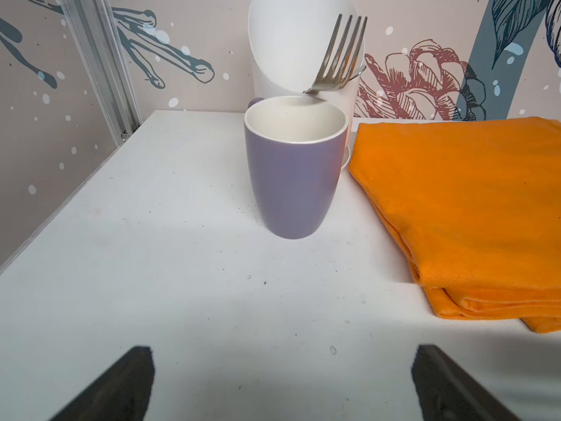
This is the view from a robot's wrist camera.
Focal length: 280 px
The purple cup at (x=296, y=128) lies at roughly 259 mm from the camera.
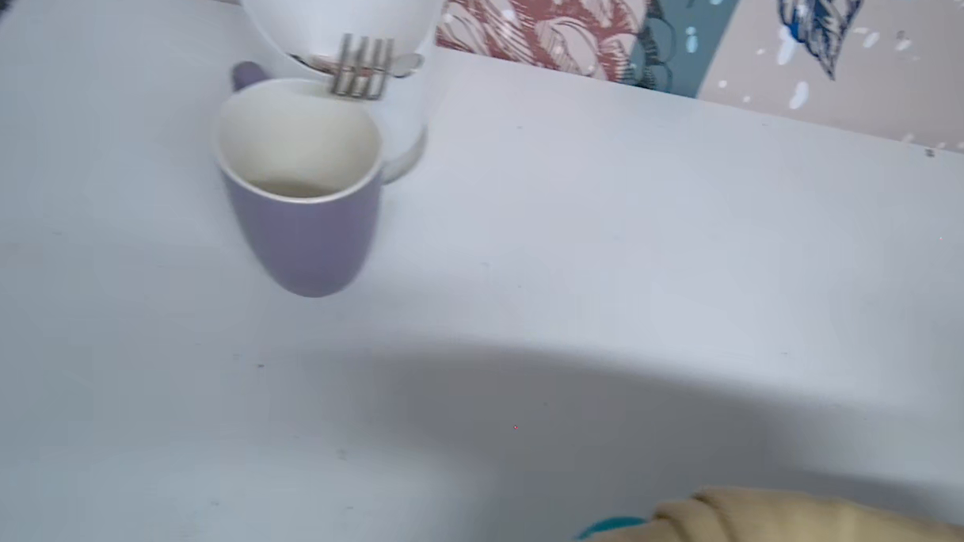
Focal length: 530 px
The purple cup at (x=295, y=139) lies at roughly 308 mm from the camera.
